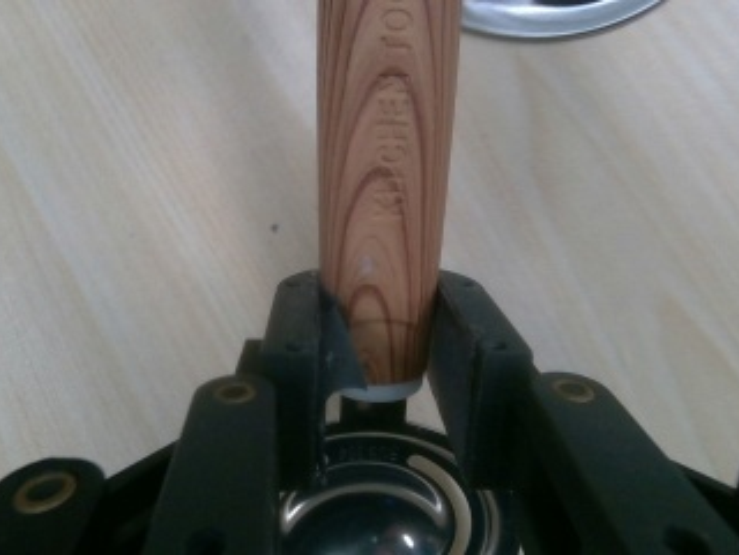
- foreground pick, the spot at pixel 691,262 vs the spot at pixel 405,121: spot at pixel 405,121
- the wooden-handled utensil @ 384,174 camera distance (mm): 82
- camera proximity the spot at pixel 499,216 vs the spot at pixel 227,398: spot at pixel 227,398
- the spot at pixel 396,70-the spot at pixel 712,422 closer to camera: spot at pixel 396,70
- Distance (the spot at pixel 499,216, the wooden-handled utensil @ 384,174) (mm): 82
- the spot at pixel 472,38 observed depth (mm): 162
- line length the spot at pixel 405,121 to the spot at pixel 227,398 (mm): 50
